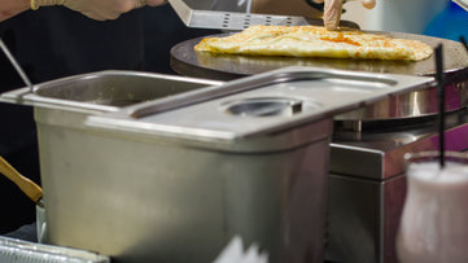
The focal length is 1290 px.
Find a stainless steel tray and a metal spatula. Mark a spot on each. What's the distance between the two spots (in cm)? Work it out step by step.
Stainless steel tray: at (256, 104), depth ≈ 122.1 cm
Metal spatula: at (214, 16), depth ≈ 168.0 cm
Offset in the image plane ≈ 12.2 cm
Depth offset = 168.0 - 122.1 = 45.9 cm
Distance = √(offset in the image plane² + depth offset²) = √(12.2² + 45.9²) = 47.5 cm
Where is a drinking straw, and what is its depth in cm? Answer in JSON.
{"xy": [441, 102], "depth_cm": 117.1}
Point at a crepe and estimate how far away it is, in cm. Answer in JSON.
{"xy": [316, 44], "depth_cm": 151.2}
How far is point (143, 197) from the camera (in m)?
1.216
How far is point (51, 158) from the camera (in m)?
1.268
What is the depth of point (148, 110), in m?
1.162
